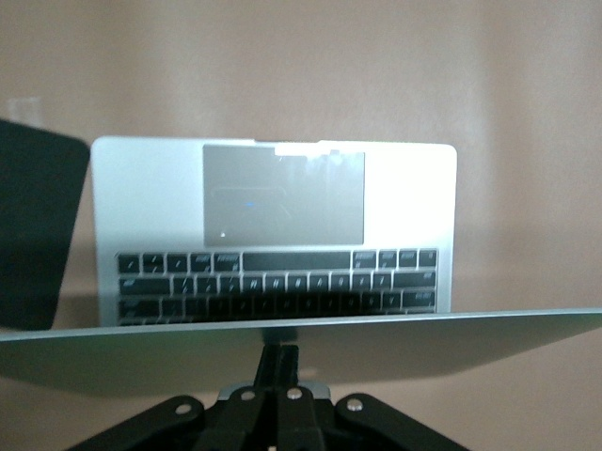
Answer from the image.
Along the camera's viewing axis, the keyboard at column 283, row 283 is 0.31 m out.
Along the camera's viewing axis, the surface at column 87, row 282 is 0.29 m out.
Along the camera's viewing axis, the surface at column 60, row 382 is 0.26 m out.
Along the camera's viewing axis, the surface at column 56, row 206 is 0.29 m out.
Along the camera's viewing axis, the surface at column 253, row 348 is 0.18 m out.
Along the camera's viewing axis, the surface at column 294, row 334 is 0.16 m out.
